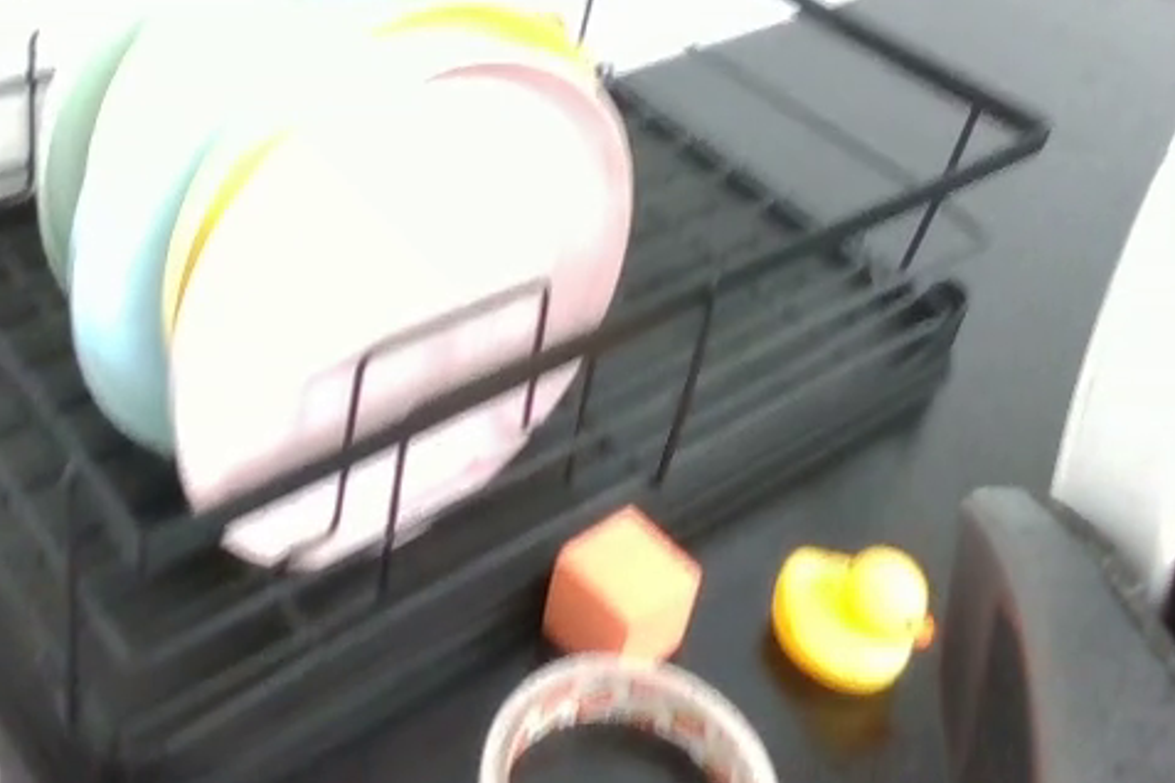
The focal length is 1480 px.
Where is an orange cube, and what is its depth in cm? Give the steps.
Location: (619, 584)
Opposite edges: (556, 567), (693, 606)
Apparent size = √((693 − 556)² + (606 − 567)²) = 142 px
Real size ≈ 5.0 cm
Distance = focal length × real size / apparent size = 1480 × 5.0 / 142 = 52.1 cm
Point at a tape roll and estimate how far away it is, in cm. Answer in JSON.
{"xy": [624, 737], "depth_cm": 50.9}
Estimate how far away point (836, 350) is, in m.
0.683
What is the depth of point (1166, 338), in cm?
10.4
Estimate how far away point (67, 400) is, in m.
0.601
